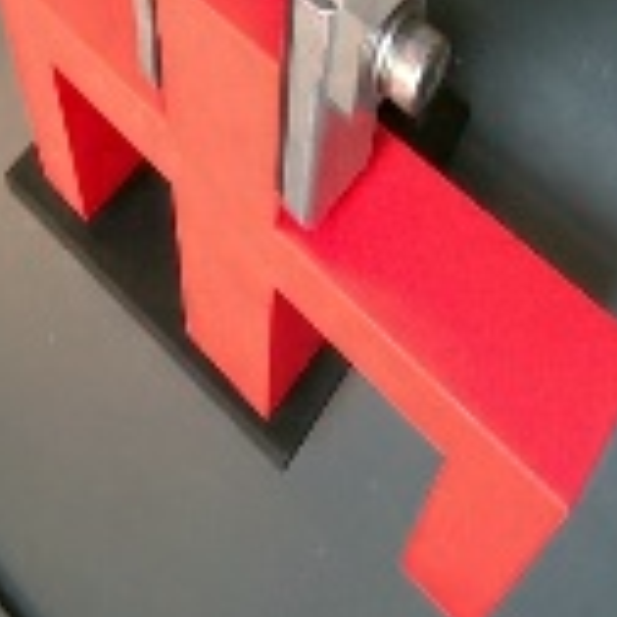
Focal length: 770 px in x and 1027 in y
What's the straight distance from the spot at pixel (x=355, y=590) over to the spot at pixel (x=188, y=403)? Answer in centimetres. My estimate is 7cm.
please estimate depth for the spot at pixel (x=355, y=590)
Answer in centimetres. 26cm or so.
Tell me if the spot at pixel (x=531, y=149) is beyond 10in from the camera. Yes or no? No.
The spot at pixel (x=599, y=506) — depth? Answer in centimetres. Roughly 22cm.
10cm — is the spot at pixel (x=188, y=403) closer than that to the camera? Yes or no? No.
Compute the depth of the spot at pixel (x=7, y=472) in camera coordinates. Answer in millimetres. Approximately 320mm.
